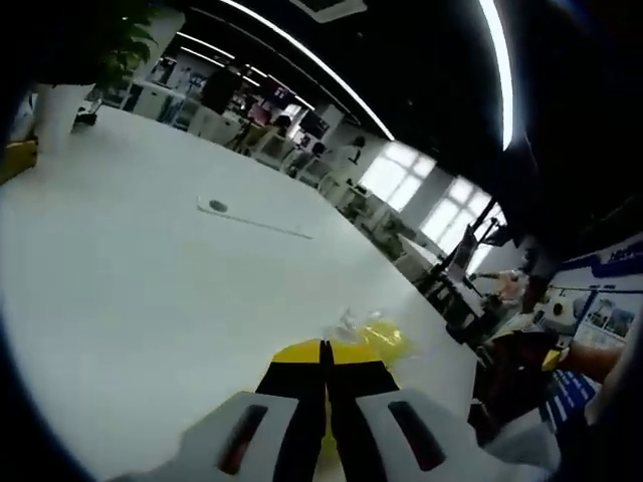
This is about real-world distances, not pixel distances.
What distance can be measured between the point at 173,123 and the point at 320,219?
8.814ft

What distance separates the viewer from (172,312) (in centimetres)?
15.6

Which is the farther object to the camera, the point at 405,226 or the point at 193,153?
the point at 405,226

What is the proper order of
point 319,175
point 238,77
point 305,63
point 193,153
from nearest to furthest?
1. point 193,153
2. point 238,77
3. point 319,175
4. point 305,63

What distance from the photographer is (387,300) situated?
1.641ft

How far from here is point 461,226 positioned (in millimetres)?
4041

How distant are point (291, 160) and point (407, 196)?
3.109m

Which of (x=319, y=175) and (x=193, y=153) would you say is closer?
(x=193, y=153)

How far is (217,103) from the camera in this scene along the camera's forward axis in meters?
1.881

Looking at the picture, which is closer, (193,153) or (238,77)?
(193,153)

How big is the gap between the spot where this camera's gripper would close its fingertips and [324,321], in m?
0.184

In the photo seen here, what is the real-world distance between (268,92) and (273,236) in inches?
125.51

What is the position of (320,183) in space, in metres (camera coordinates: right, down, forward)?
(-0.077, -0.955, 3.409)

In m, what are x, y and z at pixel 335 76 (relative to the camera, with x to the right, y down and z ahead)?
(0.190, -3.330, 3.359)

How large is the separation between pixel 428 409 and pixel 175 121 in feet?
10.271

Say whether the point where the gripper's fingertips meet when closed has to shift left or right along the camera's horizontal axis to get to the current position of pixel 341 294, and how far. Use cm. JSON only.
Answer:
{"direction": "right", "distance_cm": 3.2}

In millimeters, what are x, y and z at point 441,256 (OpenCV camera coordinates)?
(2486, 325, 4082)

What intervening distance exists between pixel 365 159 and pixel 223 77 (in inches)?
185.50

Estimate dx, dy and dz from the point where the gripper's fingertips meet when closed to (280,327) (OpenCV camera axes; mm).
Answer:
(-51, 53, 113)

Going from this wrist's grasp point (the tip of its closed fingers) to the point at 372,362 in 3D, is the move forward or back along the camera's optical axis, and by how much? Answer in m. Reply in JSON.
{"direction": "back", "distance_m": 0.047}

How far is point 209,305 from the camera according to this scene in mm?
196

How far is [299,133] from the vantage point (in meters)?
3.414

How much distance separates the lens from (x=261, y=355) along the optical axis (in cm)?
18.6

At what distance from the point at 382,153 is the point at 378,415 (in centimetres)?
624.5

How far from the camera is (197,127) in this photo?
6.333ft

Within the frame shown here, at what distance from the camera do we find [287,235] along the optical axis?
0.469m

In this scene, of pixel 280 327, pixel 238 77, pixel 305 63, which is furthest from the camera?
pixel 305 63
